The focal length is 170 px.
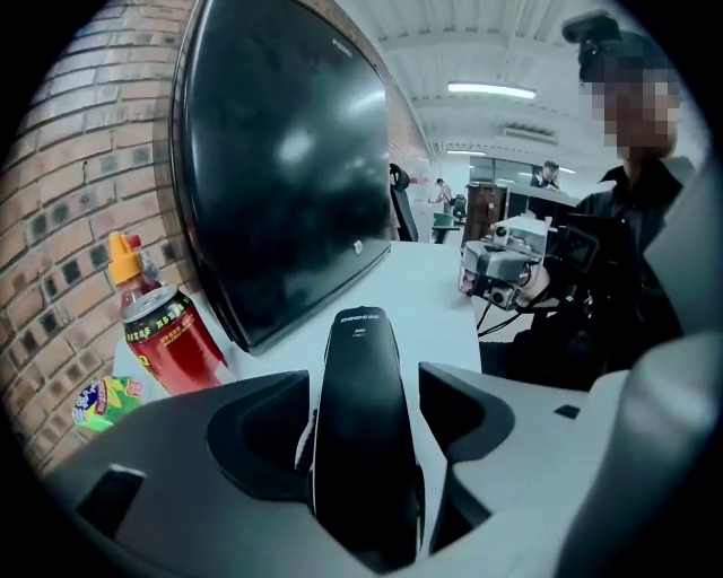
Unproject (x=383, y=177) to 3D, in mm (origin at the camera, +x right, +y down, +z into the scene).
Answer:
(42, -240, 334)

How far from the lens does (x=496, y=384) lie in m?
0.061

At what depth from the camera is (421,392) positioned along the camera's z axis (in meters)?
0.102

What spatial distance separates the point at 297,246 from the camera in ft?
0.590

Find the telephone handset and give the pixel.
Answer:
[359,339]

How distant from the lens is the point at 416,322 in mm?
222

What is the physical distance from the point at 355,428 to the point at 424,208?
1.803 meters

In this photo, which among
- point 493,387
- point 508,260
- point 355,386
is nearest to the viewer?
point 493,387

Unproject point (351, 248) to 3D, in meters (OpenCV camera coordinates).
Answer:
(-0.020, -0.064, 0.278)

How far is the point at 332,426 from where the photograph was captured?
0.276 feet

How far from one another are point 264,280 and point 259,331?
0.055m

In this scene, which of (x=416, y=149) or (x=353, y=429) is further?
(x=416, y=149)

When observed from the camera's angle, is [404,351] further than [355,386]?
Yes

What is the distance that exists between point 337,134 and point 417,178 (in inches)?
62.46

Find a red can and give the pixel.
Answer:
(168, 339)

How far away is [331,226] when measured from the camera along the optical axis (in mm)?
223

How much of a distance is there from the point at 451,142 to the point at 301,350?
564.7cm

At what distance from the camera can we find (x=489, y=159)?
337.5 centimetres

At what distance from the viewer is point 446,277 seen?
33.3 centimetres
